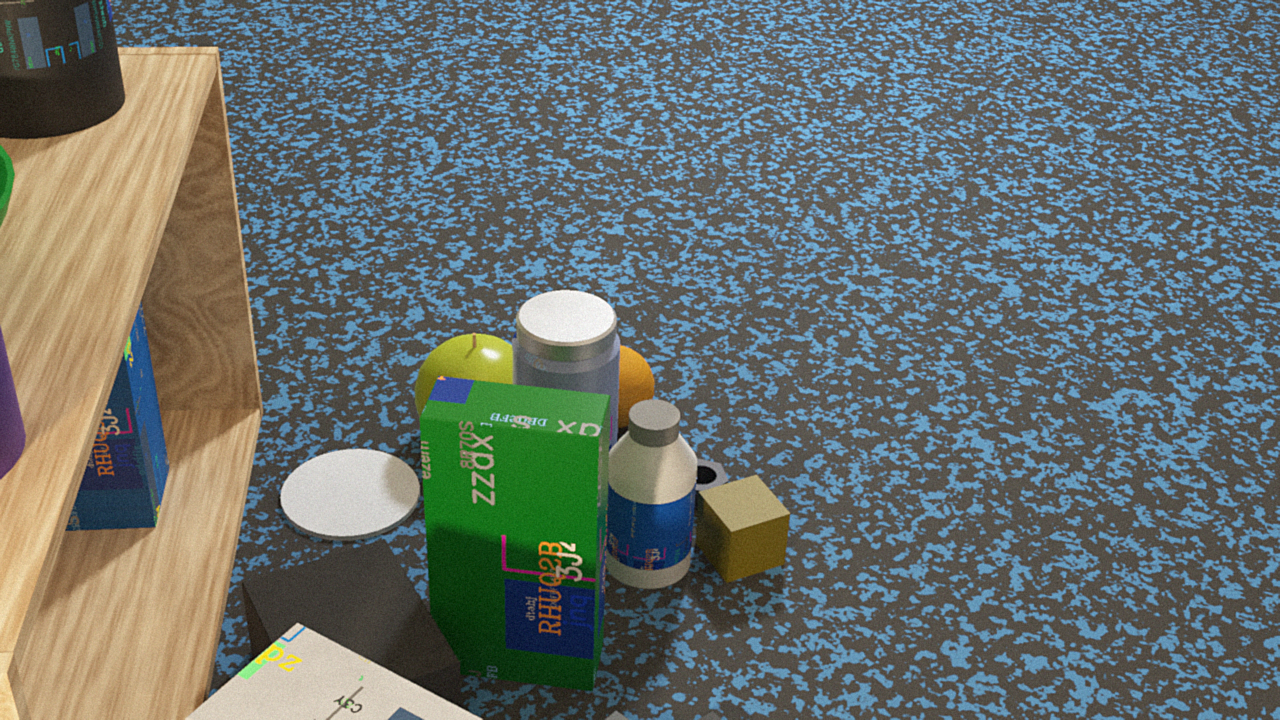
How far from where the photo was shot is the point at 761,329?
47.61 inches

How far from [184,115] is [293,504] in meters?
0.27

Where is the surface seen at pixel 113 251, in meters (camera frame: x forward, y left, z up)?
(0.747, 0.250, 0.052)

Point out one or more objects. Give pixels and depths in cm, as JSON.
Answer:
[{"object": "box", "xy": [517, 528], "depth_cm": 83.0}, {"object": "cube", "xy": [742, 528], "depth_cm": 95.1}]

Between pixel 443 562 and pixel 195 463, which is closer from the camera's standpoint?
pixel 443 562

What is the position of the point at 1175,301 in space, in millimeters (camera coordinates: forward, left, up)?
(1265, -431, 47)

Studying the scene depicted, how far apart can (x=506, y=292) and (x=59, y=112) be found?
1.505 feet

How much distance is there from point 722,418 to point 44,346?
1.764 feet

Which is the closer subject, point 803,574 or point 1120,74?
point 803,574

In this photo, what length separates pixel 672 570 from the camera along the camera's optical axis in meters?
0.96

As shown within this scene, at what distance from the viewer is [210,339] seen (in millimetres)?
1051

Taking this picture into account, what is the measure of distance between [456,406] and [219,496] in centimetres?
27.4

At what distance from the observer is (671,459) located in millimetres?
922

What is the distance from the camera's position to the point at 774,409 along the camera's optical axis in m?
1.12

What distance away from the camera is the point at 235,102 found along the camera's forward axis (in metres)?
1.50

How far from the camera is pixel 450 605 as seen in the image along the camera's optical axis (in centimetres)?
86.9

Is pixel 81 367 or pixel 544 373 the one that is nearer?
pixel 81 367

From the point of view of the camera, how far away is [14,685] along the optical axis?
1.738 ft
